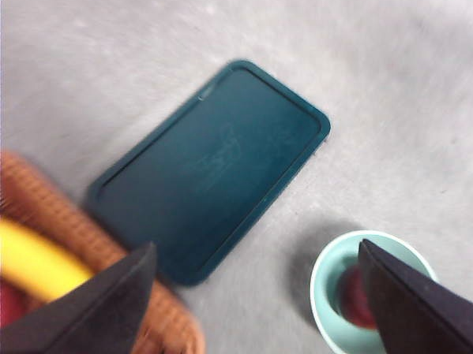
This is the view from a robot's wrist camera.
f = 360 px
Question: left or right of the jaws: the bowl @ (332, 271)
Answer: The lateral correction needed for the bowl @ (332, 271) is to the right.

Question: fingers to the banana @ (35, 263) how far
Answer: Measured from the fingertips, the banana @ (35, 263) is 11.0 inches away.

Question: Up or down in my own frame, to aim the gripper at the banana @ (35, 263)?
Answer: In the gripper's frame, pointing straight at the banana @ (35, 263) requires the gripper to move down.

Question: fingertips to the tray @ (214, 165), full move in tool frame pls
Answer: In the end effector's own frame, reaching the tray @ (214, 165) takes a move of 2.1 inches left, 3.0 inches down and 11.2 inches forward.

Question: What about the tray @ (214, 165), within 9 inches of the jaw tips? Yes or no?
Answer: no

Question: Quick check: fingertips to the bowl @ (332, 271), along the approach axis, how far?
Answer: The approach depth from the fingertips to the bowl @ (332, 271) is about 8.2 inches.

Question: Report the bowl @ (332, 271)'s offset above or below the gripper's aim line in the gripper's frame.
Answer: Seen from the wrist camera, the bowl @ (332, 271) sits off the gripper axis vertically, at 6.5 inches down.

